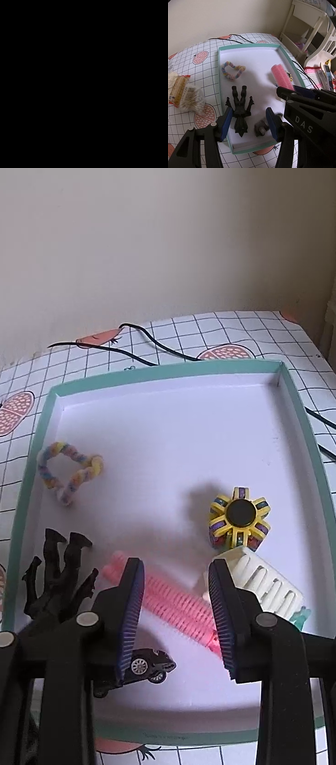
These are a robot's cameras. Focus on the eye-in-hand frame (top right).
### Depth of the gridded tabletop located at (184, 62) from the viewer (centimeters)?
21.8 cm

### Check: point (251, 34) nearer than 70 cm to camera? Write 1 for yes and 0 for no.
1

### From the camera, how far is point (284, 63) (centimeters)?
26.7 cm

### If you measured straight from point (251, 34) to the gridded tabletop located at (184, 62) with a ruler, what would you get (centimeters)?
32.8 cm

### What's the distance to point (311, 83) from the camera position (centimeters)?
25.4 cm

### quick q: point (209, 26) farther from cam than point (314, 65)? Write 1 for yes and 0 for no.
0

